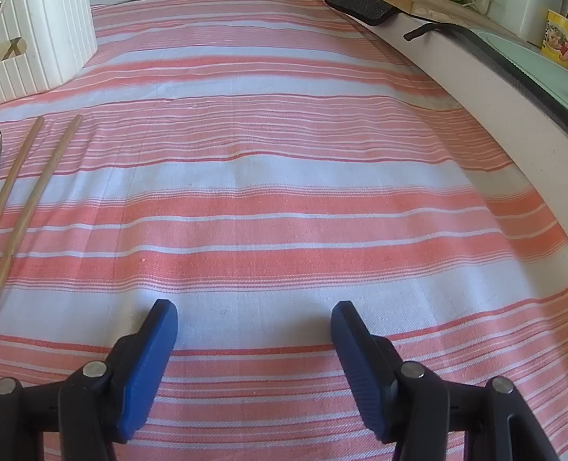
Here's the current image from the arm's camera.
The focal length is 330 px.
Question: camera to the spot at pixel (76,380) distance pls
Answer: about 0.060 meters

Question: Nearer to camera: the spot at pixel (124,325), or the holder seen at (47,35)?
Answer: the spot at pixel (124,325)

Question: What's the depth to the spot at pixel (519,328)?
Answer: about 0.122 meters

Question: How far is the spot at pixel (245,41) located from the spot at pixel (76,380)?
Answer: about 0.350 meters

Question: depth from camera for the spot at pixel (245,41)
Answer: about 0.311 meters

